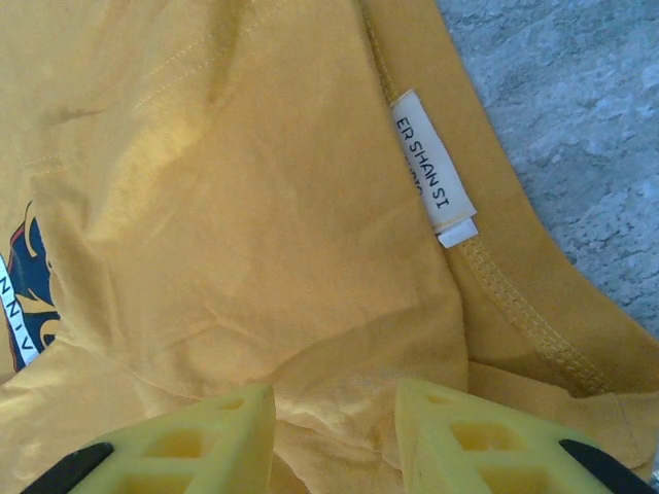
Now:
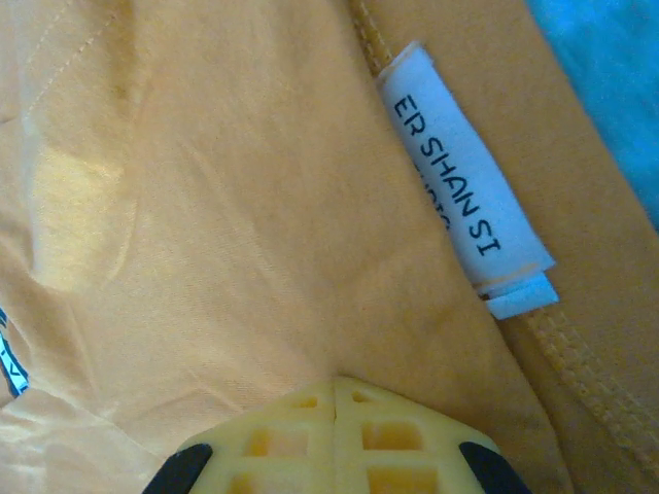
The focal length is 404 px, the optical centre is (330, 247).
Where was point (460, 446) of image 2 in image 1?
on the gripper
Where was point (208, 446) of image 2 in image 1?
on the gripper
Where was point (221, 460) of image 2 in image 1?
on the gripper
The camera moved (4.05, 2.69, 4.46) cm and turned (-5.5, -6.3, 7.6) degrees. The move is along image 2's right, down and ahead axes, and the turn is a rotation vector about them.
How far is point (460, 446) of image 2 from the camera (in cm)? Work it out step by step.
In image 1: it moves with the camera, so can't triangulate
Depth ~ 6.2 cm
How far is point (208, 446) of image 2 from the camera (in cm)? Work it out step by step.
In image 1: it moves with the camera, so can't triangulate
Depth ~ 6.4 cm
